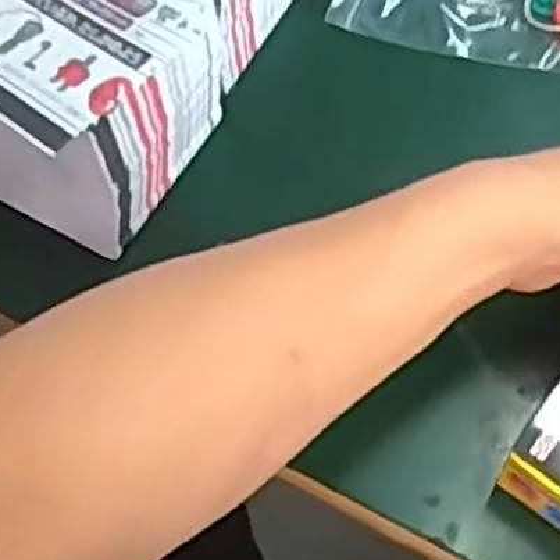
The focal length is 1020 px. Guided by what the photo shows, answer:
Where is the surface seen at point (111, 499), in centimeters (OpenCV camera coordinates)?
(-5.0, 6.6, 31.1)

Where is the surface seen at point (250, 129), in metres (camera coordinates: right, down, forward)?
(-0.014, -0.075, 0.509)

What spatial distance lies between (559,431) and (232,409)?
0.133 metres

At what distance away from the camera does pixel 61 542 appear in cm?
30.5

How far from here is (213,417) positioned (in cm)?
32.5

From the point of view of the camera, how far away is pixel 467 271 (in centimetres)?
37.3

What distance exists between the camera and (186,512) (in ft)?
1.099

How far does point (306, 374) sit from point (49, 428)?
9.0cm

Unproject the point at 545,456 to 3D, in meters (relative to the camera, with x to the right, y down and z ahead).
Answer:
(0.100, 0.066, 0.380)

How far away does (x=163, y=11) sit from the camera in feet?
1.427

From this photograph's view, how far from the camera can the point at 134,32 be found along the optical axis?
431 millimetres

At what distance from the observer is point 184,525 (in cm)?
34.0

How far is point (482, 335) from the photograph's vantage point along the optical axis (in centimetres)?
45.3

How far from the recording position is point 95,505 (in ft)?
1.008

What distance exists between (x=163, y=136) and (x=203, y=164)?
4.8cm
